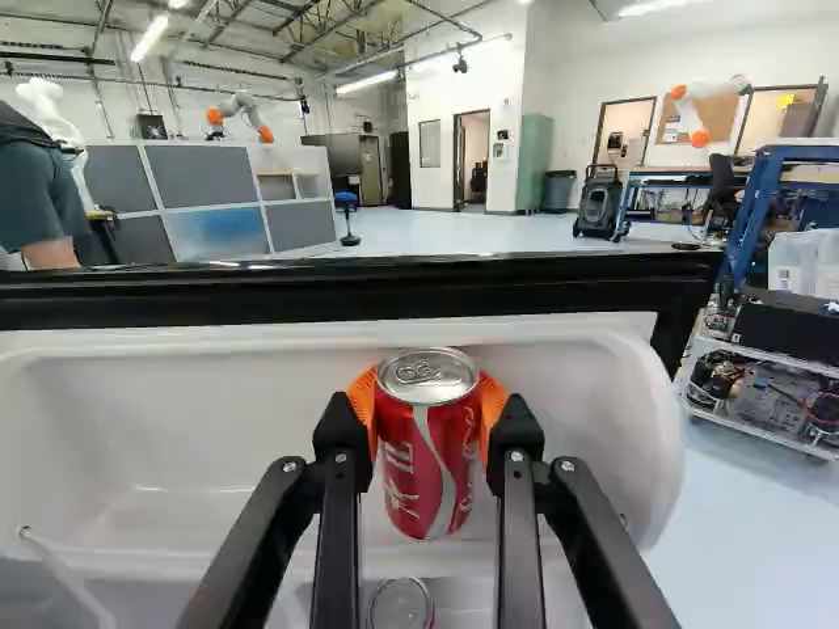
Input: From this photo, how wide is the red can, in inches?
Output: about 1.8 inches
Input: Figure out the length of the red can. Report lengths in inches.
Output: about 3.8 inches
